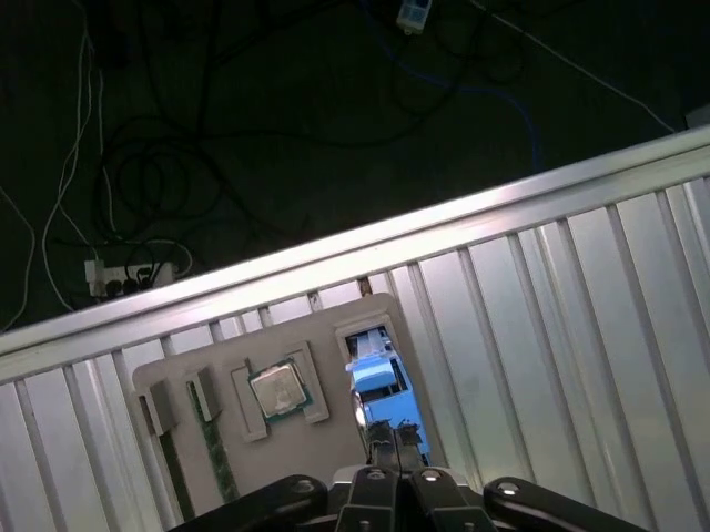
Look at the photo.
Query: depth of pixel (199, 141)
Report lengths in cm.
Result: 114.9 cm
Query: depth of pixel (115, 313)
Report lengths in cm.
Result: 33.5 cm
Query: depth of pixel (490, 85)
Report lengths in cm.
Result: 114.5 cm
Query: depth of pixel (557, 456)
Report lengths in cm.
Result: 33.3 cm
